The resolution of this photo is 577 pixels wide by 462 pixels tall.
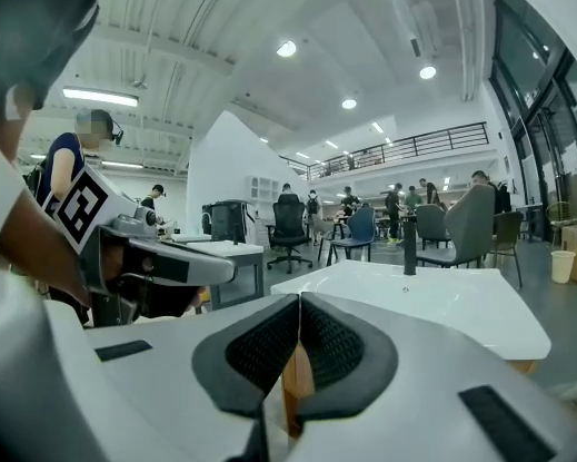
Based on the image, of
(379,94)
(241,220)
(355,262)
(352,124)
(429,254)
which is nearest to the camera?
(355,262)

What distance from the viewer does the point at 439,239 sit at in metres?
1.457

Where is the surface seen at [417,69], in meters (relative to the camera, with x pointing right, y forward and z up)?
(3.789, 2.747, 4.686)

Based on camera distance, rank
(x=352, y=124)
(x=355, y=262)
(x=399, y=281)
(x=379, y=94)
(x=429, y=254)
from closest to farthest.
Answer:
1. (x=399, y=281)
2. (x=355, y=262)
3. (x=429, y=254)
4. (x=379, y=94)
5. (x=352, y=124)

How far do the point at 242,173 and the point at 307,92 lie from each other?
3.700 metres

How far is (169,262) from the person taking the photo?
132 millimetres

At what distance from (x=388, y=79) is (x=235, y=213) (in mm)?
6105

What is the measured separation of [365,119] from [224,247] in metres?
6.750

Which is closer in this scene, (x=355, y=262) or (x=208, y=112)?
(x=355, y=262)

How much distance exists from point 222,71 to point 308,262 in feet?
9.027

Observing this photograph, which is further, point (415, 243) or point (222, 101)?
point (222, 101)

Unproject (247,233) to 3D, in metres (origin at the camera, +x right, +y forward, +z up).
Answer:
(-0.758, 3.078, -0.048)

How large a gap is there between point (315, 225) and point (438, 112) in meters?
5.735

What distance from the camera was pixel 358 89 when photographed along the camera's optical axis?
422.2 centimetres

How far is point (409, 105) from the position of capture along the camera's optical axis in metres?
3.938

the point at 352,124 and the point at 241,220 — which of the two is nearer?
the point at 241,220

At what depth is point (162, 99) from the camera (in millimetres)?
1857

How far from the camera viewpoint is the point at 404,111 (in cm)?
418.9

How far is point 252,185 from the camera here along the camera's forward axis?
4.051m

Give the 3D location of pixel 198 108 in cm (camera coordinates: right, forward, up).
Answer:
(-159.8, 225.8, 203.4)

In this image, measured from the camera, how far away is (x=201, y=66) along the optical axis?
124.0 centimetres

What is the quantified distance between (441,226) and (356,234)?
100.3cm

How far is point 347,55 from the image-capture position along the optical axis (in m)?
2.871
